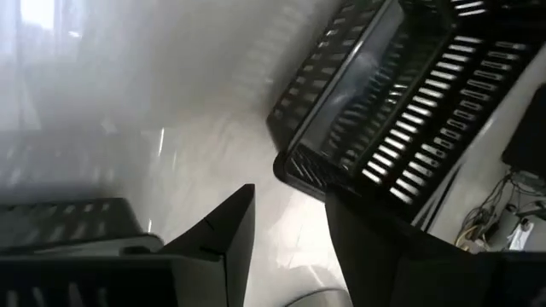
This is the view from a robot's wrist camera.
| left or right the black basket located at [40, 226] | Left. |
